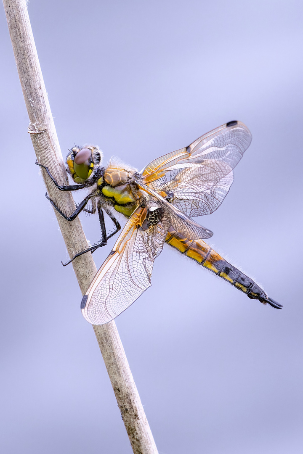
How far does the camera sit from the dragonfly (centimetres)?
9.7
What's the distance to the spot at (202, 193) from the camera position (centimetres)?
10.4
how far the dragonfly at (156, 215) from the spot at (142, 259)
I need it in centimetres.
0.9
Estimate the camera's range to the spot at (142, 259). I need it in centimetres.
9.3
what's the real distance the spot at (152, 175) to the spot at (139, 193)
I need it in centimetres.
0.5
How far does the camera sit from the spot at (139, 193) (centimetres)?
9.8
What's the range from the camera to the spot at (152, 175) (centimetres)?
10.0
